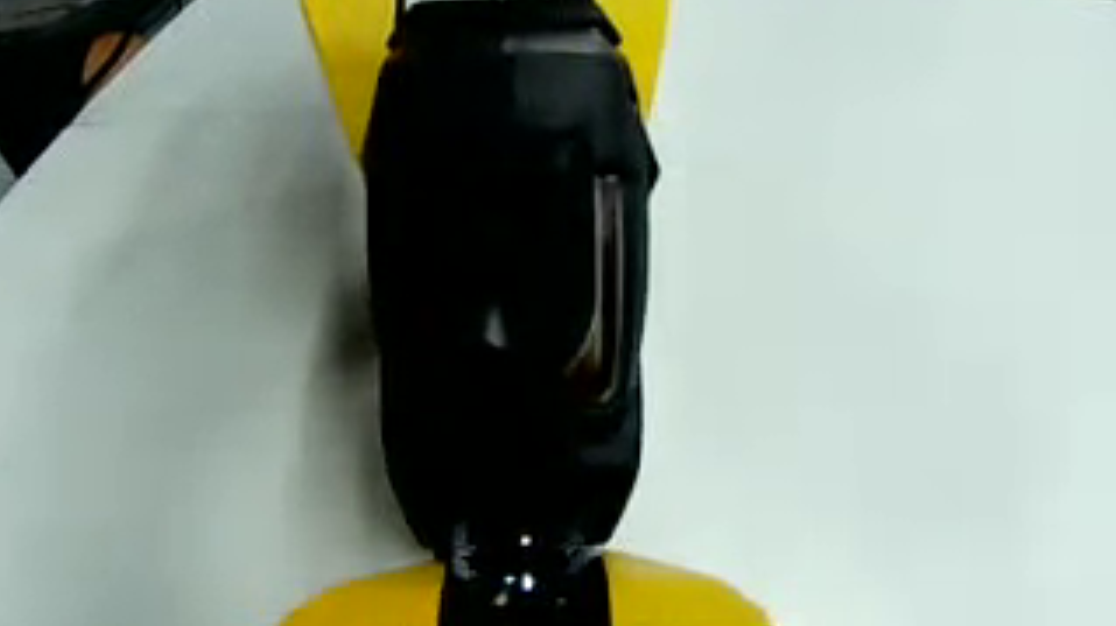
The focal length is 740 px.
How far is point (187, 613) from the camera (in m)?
0.116
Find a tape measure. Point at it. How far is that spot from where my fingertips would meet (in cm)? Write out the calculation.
Where the fingertips would meet: at (554, 551), depth ≈ 12.5 cm
Tape measure: at (509, 260), depth ≈ 10.7 cm
Ahead = object depth - fingertip depth = 10.7 - 12.5 = -1.8 cm
Right of the fingertips ≈ -0.7 cm
Down from the fingertips ≈ -5.5 cm
Distance = √(ahead² + right² + down²) = √((-1.8)² + (-0.7)² + (-5.5)²) = 5.8 cm
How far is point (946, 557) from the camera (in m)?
0.124
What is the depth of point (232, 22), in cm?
37.4
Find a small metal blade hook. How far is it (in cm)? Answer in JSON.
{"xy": [509, 575], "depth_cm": 10.9}
